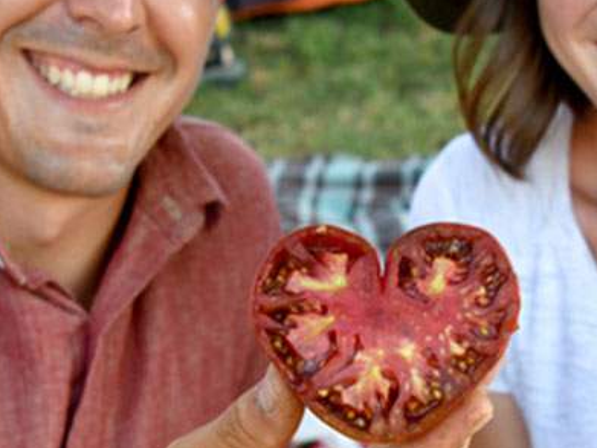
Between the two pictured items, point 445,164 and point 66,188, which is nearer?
point 66,188

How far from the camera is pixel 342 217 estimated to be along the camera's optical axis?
5.45 metres

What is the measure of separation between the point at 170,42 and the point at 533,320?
31.8 inches

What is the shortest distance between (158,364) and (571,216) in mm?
781

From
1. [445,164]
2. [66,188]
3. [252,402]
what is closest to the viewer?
[252,402]

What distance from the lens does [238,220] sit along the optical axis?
2.75m

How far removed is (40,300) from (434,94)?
5139 mm

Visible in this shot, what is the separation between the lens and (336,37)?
818cm

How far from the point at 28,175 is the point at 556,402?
3.24 ft

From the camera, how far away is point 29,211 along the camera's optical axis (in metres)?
2.55

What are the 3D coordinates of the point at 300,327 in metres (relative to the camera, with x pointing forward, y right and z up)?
(1.72, 0.00, -0.12)

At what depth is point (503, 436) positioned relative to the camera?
2720mm

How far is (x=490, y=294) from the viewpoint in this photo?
5.75 feet

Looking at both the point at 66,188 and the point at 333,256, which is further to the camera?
the point at 66,188

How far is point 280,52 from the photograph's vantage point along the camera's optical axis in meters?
8.18

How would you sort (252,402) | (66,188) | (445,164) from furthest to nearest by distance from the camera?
(445,164) > (66,188) > (252,402)

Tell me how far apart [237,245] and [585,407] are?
68 centimetres

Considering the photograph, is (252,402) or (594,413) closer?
(252,402)

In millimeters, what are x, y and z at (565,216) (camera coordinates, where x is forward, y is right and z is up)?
(2708, 482, 14)

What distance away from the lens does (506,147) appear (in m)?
2.81

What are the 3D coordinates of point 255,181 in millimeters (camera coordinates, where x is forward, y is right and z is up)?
(2811, -78, 79)

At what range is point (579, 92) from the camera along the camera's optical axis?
2869 mm

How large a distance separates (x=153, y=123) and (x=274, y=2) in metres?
5.93
